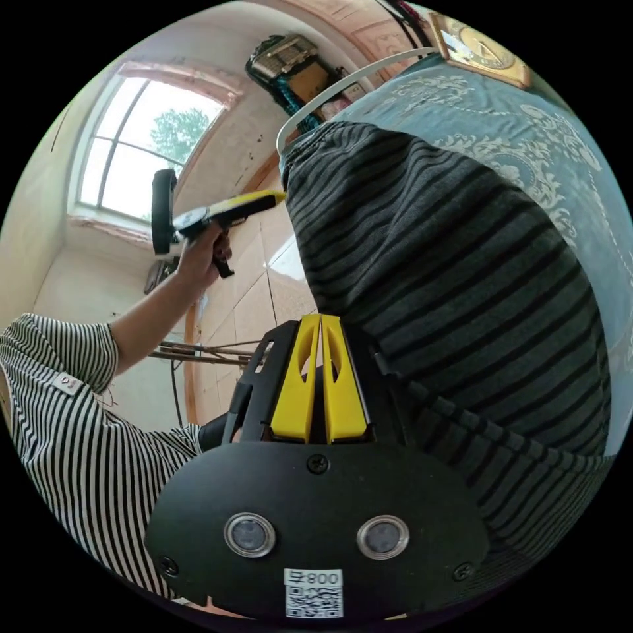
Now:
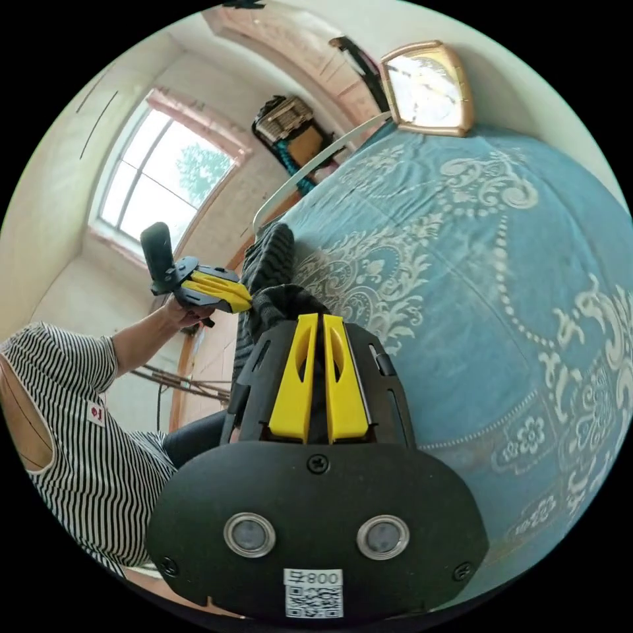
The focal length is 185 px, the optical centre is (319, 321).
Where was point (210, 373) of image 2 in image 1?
[222, 337]
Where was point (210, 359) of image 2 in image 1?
[218, 323]
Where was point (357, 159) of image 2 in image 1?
[406, 79]
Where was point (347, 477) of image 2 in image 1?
on the gripper
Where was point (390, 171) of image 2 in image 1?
[464, 94]
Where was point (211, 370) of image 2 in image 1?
[221, 333]
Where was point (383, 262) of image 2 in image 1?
[515, 169]
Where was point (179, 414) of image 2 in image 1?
[194, 389]
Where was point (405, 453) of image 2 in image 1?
on the gripper
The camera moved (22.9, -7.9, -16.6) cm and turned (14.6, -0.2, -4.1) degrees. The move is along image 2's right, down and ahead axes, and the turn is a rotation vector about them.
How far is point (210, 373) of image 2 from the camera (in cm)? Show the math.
In image 1: (222, 337)
Lens distortion: too large to triangulate
Depth: about 223.9 cm
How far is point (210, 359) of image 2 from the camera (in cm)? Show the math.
In image 1: (218, 323)
Lens distortion: too large to triangulate
Depth: about 244.9 cm
